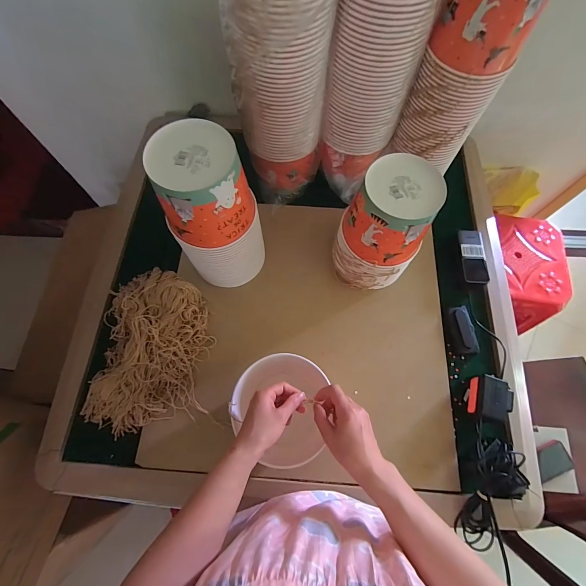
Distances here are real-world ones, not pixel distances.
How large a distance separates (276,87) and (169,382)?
1.852ft

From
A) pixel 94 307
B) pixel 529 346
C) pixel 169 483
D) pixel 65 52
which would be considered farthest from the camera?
pixel 529 346

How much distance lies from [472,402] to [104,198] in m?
1.390

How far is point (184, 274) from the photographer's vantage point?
0.682 metres

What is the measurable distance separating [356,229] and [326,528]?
44.4 cm

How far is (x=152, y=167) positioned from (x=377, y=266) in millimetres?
406

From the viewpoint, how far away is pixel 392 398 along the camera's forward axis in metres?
0.599

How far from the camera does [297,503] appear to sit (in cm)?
44.3

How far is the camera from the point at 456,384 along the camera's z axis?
0.629 meters

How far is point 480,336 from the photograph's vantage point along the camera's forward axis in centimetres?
64.7

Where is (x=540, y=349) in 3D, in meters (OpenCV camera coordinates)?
(1.109, 0.254, 1.369)

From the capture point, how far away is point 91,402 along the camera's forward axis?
58.4 centimetres

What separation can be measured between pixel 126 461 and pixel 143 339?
0.228m

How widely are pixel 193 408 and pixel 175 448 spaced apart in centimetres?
7.6

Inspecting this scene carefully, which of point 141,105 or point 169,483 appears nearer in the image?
point 169,483

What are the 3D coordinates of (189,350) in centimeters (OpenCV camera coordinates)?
(-20.9, 11.6, 61.6)

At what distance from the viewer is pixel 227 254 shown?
0.556 meters

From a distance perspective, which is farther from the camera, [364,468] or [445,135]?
[445,135]

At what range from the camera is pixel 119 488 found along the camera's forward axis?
22.16 inches

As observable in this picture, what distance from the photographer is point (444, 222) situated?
74.1 centimetres

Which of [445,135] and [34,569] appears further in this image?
[34,569]

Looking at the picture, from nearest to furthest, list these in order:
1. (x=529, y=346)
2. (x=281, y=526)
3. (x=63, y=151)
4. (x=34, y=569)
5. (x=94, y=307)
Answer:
(x=281, y=526) < (x=94, y=307) < (x=34, y=569) < (x=63, y=151) < (x=529, y=346)

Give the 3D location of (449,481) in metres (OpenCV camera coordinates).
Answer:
(0.282, 0.340, 0.552)
